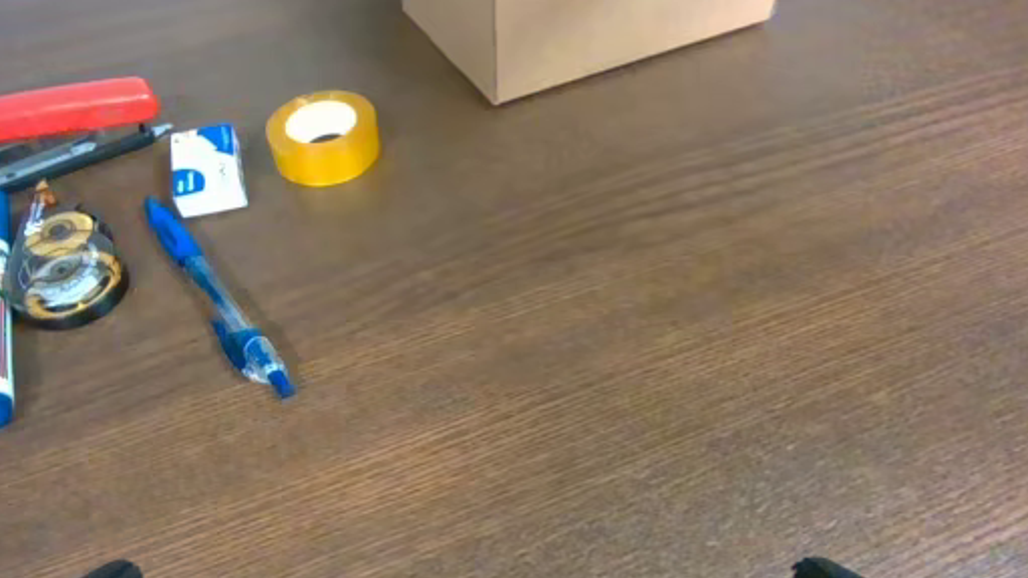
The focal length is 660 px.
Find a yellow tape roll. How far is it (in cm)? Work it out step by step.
Location: (324, 139)
Edge pixels: (272, 149), (376, 128)
Size in the image = √((376 − 272)² + (149 − 128)²) = 106 px
Physical size ≈ 5.2 cm
Distance from the camera = focal length × physical size / size in the image = 660 × 5.2 / 106 = 32.4 cm
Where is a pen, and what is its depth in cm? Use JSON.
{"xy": [248, 349], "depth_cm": 25.4}
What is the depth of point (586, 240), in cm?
29.5
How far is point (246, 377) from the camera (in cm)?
25.7
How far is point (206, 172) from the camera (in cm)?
30.9
